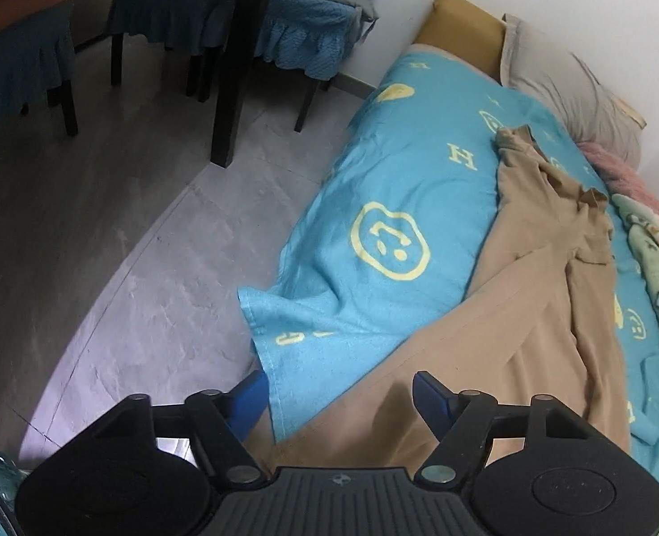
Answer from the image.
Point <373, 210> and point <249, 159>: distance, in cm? 66 centimeters
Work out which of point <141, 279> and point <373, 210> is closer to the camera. point <373, 210>
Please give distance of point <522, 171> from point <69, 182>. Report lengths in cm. 94 centimeters
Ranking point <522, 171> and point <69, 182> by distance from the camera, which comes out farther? point <69, 182>
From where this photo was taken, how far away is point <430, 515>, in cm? 4 centimeters
